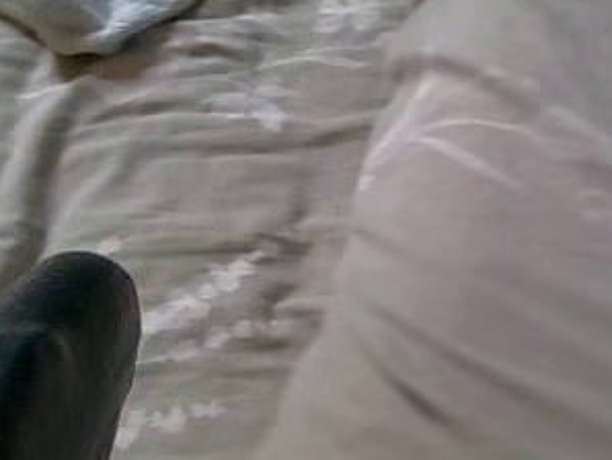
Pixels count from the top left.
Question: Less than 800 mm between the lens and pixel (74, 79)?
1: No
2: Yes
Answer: 2

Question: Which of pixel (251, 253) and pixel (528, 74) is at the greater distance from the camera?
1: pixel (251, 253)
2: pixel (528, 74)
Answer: 1

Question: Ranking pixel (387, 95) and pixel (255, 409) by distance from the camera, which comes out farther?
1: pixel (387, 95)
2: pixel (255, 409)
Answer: 1

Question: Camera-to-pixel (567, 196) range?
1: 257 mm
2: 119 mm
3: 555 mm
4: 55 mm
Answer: 1

